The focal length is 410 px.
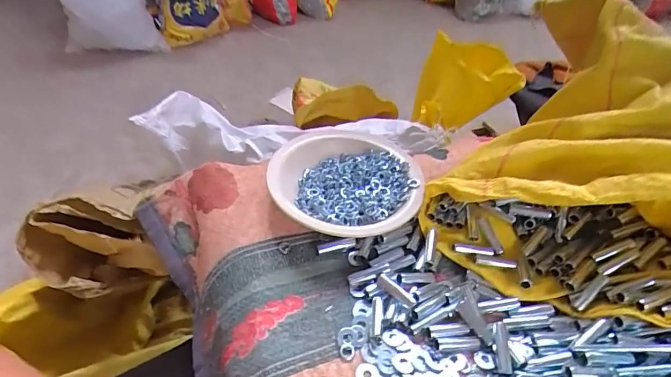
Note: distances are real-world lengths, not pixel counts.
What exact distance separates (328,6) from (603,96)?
1.172 metres

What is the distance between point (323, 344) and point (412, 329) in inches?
3.23

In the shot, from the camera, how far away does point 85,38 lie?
1.279 meters

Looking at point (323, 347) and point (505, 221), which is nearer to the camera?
point (323, 347)

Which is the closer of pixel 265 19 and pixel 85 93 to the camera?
pixel 85 93

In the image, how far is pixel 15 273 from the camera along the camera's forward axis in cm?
89.6

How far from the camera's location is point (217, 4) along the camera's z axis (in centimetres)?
127.0

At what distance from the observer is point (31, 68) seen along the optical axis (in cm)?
130.6

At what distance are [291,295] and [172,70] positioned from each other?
3.797ft

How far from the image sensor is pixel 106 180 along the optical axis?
110.3 centimetres

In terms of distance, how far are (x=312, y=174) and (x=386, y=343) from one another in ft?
0.672

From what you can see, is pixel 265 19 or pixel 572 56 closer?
pixel 572 56

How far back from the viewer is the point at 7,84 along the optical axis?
127.4 cm

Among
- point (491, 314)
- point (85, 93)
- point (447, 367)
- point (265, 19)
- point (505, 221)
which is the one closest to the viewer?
point (447, 367)

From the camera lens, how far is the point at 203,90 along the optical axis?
51.61 inches

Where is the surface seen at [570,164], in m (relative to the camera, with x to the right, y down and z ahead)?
(0.250, -0.025, 0.429)

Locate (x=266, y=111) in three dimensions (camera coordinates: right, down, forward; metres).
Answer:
(-0.228, -0.256, 1.362)

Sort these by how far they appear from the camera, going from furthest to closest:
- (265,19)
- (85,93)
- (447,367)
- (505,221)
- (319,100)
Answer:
(265,19) > (85,93) > (319,100) > (505,221) > (447,367)

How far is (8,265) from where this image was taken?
898 millimetres

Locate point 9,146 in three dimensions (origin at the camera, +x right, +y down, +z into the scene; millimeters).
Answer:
(-885, -113, 1141)

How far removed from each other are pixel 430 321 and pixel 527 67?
98.3 centimetres

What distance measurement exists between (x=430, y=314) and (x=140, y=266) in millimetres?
488

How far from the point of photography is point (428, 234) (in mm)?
438
